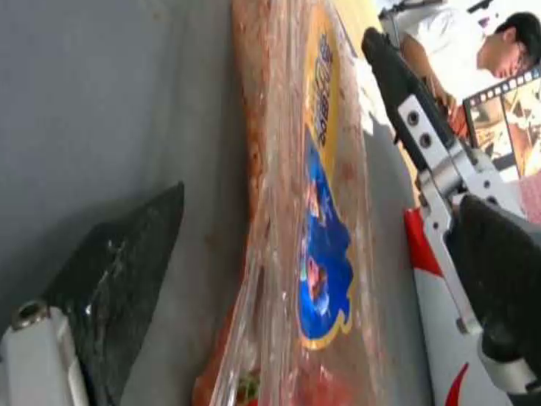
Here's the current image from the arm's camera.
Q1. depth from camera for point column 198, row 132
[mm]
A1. 149

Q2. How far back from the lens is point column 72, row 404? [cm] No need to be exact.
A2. 6

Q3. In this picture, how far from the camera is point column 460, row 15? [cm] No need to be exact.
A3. 180

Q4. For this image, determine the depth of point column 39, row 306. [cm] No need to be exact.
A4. 7

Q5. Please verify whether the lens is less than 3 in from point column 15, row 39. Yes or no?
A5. No

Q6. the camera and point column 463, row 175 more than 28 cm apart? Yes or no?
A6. No

